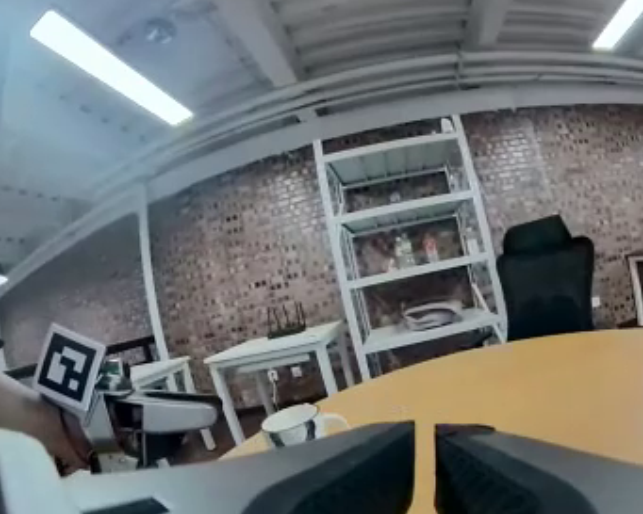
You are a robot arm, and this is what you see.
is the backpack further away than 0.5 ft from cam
I'd need a view that shows the backpack, and this one doesn't.
Give me the depth of the point at (x=244, y=401). Answer in feet. Tell me briefly.
It's 8.3 ft away.
If I'm looking through this camera, how far away is the point at (x=464, y=279)? Answer in feet. Tell me briefly.
6.6 ft.
